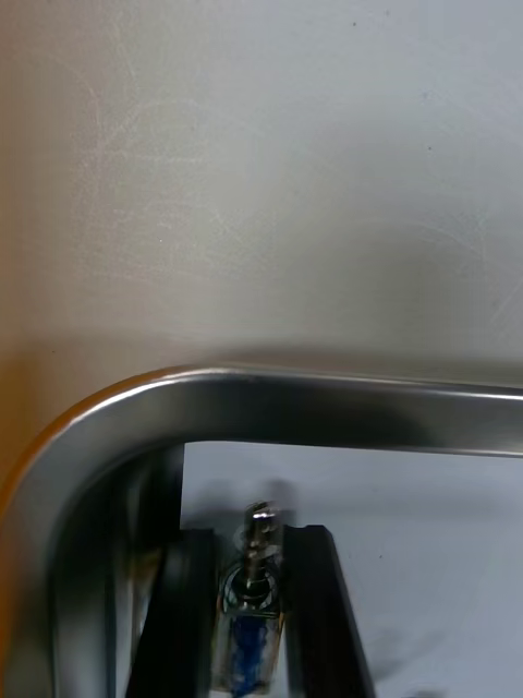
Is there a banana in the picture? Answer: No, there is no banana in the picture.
How much distance separates the camera from pixel [500, 206]? Report lengths in centimeters. Answer: 9
What's the camera's distance to the metal tray seen at [271, 409]? Report lengths in centimeters. Answer: 7
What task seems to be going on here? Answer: A gripper seems to be picking up or putting down a small clear object with a blue part in a metal tray.
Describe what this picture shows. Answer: Dark gripper fingers are around a small clear and blue object with a shiny metallic top, inside a shiny metal tray with a rounded corner on a pale, scratched surface.
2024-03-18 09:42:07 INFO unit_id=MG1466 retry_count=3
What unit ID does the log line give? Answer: MG1466
Quick one: depth of pixel [229, 324]? Report lengths in centimeters. Answer: 9
